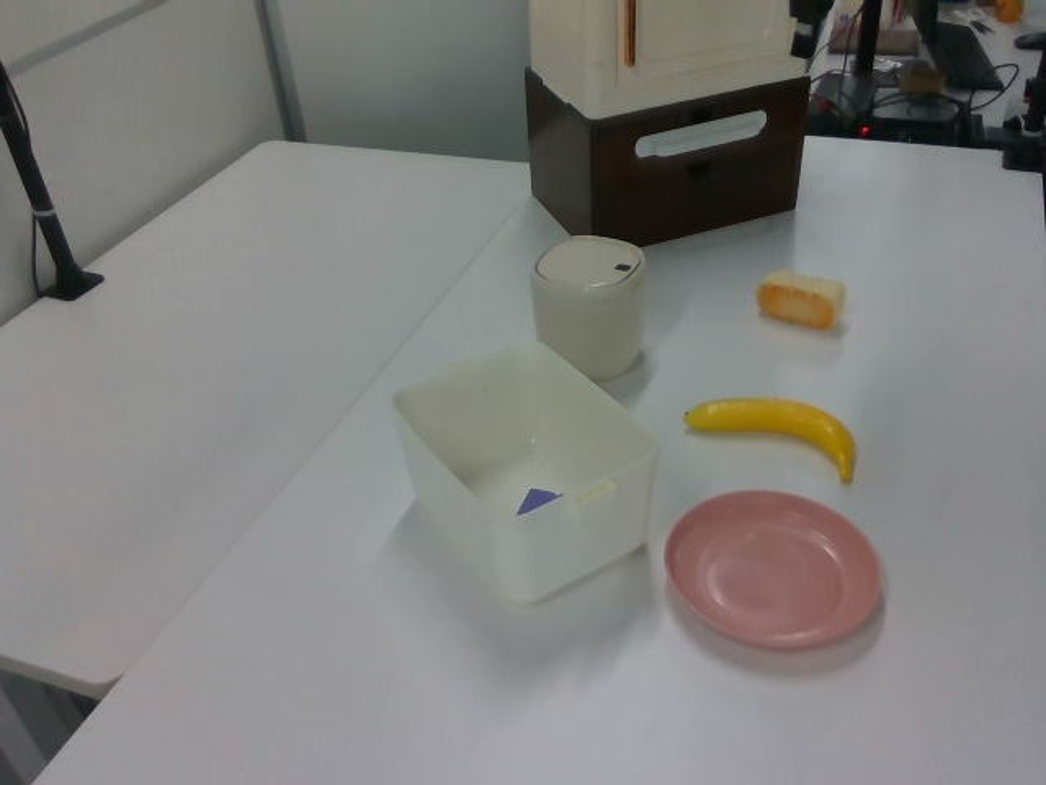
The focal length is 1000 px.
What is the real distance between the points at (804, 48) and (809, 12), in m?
0.049
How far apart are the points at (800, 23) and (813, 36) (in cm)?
2.0
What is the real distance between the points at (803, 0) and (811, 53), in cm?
7.3
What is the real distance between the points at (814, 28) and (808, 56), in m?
0.029
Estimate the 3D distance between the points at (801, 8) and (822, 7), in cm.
2.5
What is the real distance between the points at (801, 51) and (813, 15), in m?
0.050
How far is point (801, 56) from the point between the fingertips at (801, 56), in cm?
0.8
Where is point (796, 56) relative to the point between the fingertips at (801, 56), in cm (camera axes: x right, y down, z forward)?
-0.6, 0.1, -0.4
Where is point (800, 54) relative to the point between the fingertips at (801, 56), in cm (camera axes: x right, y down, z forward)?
-0.4, 0.1, -0.7
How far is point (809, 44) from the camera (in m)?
1.030
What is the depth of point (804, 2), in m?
0.974
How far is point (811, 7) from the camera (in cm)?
97.6
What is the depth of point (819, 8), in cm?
100.0
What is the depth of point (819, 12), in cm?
100.1
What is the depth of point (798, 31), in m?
1.023
